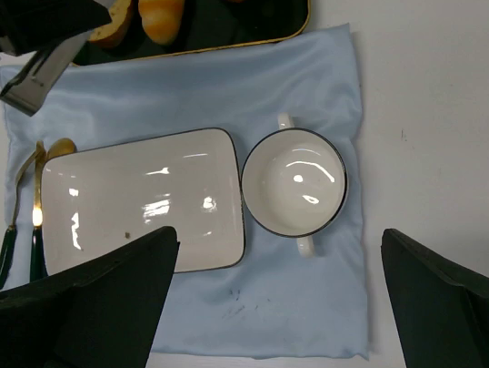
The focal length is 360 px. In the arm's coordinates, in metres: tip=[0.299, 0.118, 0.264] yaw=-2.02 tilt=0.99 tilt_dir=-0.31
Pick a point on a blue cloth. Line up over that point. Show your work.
Blue cloth: at (280, 303)
Where the gripper would land: (333, 230)
Offset right in the picture ≈ -0.059 m
Offset up in the picture ≈ -0.081 m
Picture right, in the arm's axes = (cos(yaw), sin(yaw)) = (cos(-2.02), sin(-2.02)) = (-0.434, -0.901)
Picture up, in the arm's axes = (-sin(yaw), cos(yaw)) = (0.901, -0.434)
Move = offset right × picture right + offset up × picture up = -0.059 × (-0.434, -0.901) + (-0.081) × (0.901, -0.434) = (-0.047, 0.088) m
Goal = tip + move = (0.299, 0.118) + (-0.047, 0.088) = (0.252, 0.206) m
Length of the move = √((-0.047)² + 0.088²) = 0.100 m
Lined up already (within 0.02 m)? 0.100 ≥ 0.02, so no
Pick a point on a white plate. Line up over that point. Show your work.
White plate: at (108, 196)
Where the gripper would land: (333, 230)
Offset right in the picture ≈ -0.268 m
Offset up in the picture ≈ 0.038 m
Picture right, in the arm's axes = (cos(yaw), sin(yaw)) = (cos(-2.02), sin(-2.02)) = (-0.434, -0.901)
Picture up, in the arm's axes = (-sin(yaw), cos(yaw)) = (0.901, -0.434)
Move = offset right × picture right + offset up × picture up = -0.268 × (-0.434, -0.901) + 0.038 × (0.901, -0.434) = (0.151, 0.225) m
Goal = tip + move = (0.299, 0.118) + (0.151, 0.225) = (0.450, 0.343) m
Length of the move = √(0.151² + 0.225²) = 0.271 m
Lined up already (within 0.02 m)? 0.271 ≥ 0.02, so no
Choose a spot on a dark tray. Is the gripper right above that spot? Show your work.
Dark tray: at (274, 15)
Where the gripper would land: (333, 230)
Offset right in the picture ≈ -0.066 m
Offset up in the picture ≈ 0.249 m
Picture right, in the arm's axes = (cos(yaw), sin(yaw)) = (cos(-2.02), sin(-2.02)) = (-0.434, -0.901)
Picture up, in the arm's axes = (-sin(yaw), cos(yaw)) = (0.901, -0.434)
Move = offset right × picture right + offset up × picture up = -0.066 × (-0.434, -0.901) + 0.249 × (0.901, -0.434) = (0.253, -0.049) m
Goal = tip + move = (0.299, 0.118) + (0.253, -0.049) = (0.552, 0.069) m
Length of the move = √(0.253² + (-0.049)²) = 0.258 m
Lined up (within 0.02 m)? 0.258 ≥ 0.02, so no
